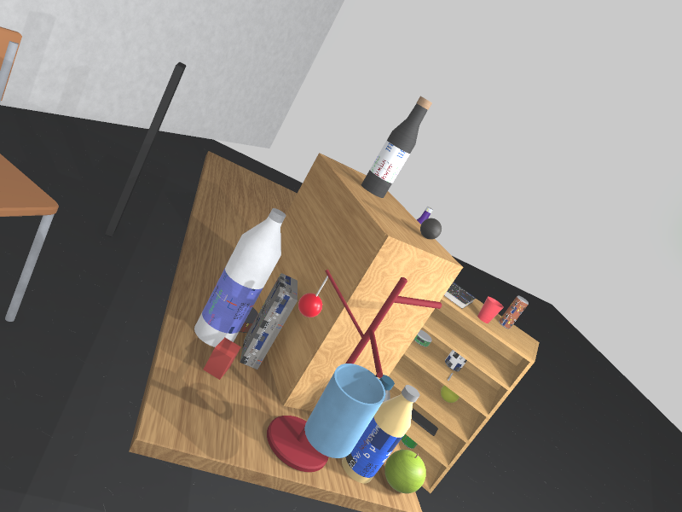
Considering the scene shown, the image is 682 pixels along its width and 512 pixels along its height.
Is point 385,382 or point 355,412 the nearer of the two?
point 355,412

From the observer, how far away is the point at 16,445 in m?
1.41

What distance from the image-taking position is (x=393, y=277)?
37.95 inches

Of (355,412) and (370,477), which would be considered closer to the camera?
(355,412)

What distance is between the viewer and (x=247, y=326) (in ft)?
3.88

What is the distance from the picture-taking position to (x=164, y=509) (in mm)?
1471

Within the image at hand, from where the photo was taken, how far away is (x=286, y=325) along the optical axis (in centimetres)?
113.1

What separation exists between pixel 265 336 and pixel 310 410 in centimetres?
17.7

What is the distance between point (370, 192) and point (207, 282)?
469mm

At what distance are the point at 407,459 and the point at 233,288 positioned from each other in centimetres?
46.6

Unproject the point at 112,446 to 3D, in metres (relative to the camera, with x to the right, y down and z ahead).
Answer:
(-0.681, 0.567, 1.561)

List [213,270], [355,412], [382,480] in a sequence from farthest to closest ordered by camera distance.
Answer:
[213,270] → [382,480] → [355,412]

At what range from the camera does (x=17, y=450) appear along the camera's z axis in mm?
1401

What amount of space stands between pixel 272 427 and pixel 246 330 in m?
0.29

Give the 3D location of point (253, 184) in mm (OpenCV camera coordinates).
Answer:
(-372, -303, 2234)

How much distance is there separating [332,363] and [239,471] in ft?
0.87

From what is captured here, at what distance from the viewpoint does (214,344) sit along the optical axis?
1086 millimetres

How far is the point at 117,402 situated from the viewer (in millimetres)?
1717

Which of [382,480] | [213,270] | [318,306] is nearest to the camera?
[318,306]

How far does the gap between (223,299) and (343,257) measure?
257mm

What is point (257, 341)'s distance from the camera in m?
1.07

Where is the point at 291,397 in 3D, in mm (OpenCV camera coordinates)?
(-97, 278, 1034)
